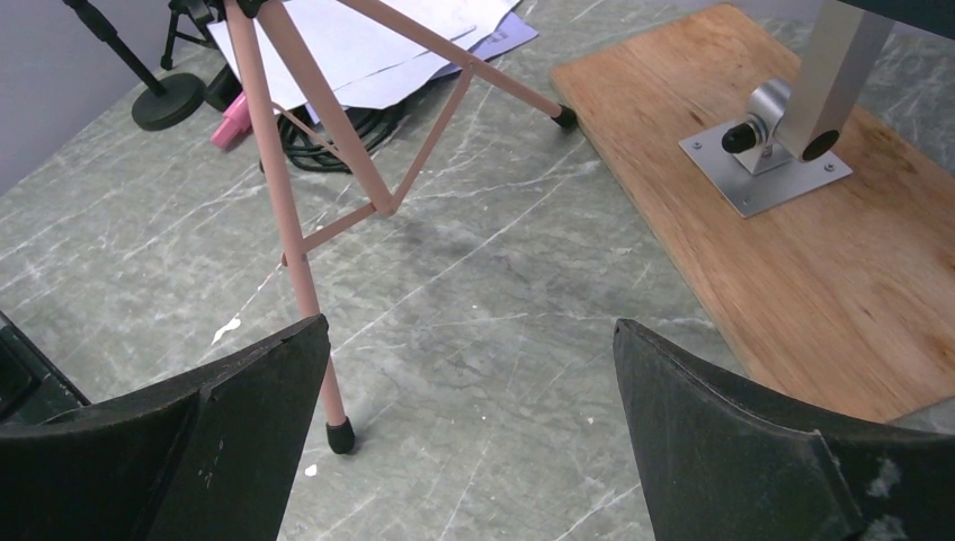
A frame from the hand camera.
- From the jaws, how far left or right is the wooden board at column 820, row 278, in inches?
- right 10 in
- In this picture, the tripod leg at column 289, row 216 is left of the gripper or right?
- left
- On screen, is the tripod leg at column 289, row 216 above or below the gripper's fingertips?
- above
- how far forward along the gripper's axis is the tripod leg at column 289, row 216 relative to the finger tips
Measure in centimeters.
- 14 cm
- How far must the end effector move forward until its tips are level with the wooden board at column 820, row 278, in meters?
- 0.14 m
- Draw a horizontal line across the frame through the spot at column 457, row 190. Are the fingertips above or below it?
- below
